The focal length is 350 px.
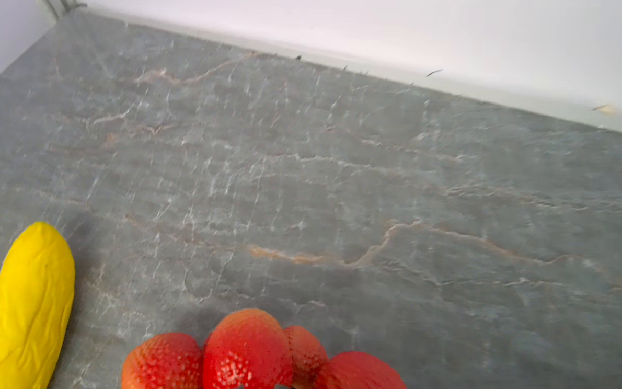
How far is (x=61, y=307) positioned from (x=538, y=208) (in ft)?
1.090

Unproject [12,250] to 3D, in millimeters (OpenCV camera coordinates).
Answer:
(-204, 36, 209)

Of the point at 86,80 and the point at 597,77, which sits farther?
the point at 86,80

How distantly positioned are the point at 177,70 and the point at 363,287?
0.288 metres

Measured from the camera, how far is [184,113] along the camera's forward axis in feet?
1.100

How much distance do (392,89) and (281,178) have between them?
0.131 m

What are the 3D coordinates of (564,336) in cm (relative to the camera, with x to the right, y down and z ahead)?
(14.1, 7.7, 22.5)

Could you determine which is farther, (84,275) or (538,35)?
(538,35)

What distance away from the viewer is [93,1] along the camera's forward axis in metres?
0.465

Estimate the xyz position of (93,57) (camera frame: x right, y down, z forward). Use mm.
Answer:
(-263, -154, 392)

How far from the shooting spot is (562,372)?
8.47 inches

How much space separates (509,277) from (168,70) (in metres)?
0.354

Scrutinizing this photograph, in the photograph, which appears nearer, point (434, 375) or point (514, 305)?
point (434, 375)

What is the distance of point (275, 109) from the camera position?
33.1 cm

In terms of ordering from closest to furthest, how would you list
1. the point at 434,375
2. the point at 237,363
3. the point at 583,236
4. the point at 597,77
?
the point at 237,363
the point at 434,375
the point at 583,236
the point at 597,77

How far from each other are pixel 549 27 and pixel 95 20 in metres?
0.491

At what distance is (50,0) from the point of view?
0.465 meters

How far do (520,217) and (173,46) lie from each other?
0.368 meters

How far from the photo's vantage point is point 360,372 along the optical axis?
0.491ft

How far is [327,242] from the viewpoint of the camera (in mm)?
258

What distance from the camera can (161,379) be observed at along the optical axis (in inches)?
5.19

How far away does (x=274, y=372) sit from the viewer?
13.9 centimetres

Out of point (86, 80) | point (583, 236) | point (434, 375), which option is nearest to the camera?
point (434, 375)
